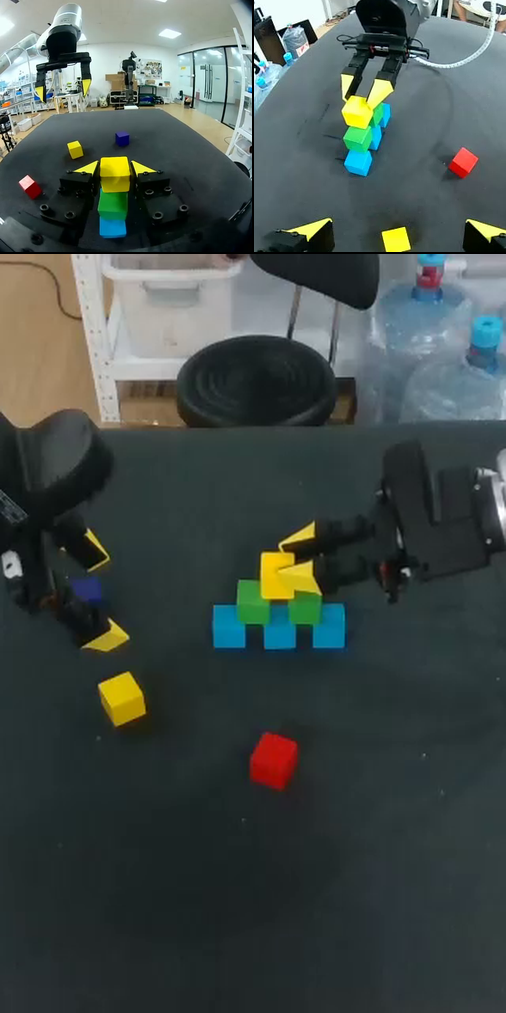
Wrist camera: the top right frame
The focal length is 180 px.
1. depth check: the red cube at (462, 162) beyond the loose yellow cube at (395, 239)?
yes
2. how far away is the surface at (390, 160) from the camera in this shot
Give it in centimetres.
28.4 cm
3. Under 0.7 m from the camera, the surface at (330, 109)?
yes
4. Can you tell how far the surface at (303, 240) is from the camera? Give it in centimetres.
6.5 cm
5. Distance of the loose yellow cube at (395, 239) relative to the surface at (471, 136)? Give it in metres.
0.218 m
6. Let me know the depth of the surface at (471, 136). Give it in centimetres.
29.5 cm
